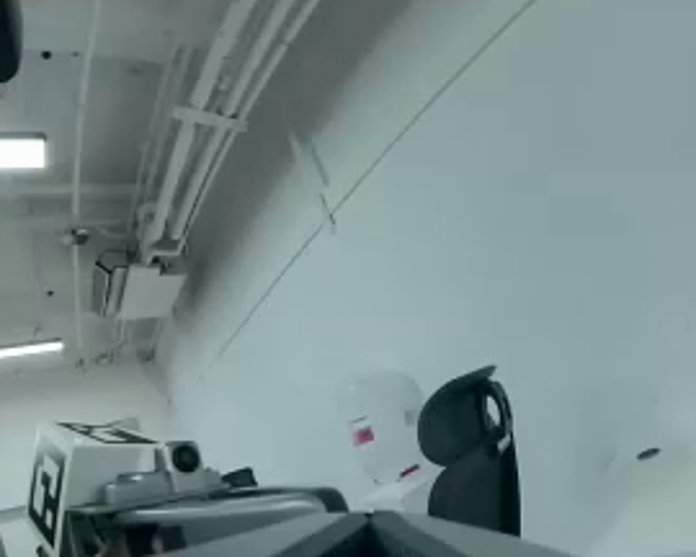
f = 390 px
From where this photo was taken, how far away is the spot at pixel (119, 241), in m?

Roughly 3.068 m from the viewpoint.

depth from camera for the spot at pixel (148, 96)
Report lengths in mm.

Roughly 2507 mm.

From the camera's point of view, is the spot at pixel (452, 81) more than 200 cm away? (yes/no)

no

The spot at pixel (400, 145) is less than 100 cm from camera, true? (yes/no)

no

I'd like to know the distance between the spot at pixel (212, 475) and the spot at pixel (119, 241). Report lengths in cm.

approx 340.6 cm

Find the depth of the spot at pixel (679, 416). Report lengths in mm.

Approximately 818 mm.

